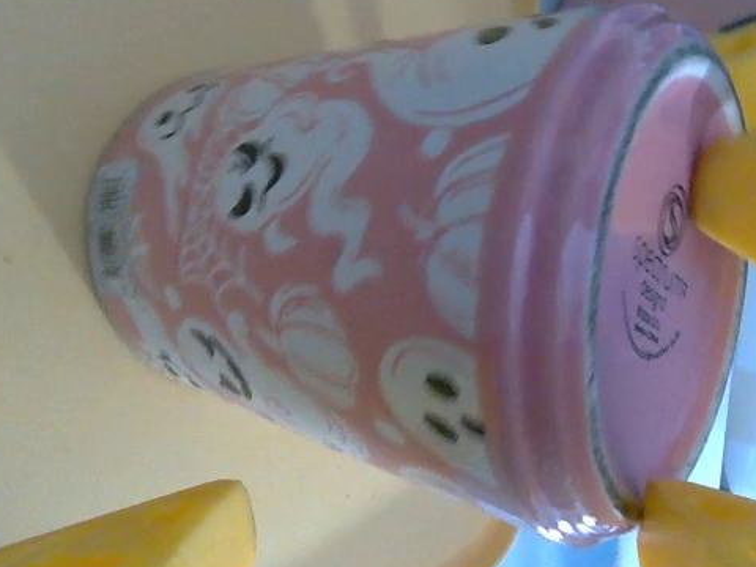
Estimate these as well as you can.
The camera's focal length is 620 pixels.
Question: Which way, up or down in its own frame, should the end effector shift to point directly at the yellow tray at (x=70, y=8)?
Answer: up

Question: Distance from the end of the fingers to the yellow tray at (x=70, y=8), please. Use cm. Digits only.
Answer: 12.6

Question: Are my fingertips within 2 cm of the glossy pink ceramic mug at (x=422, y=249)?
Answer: No

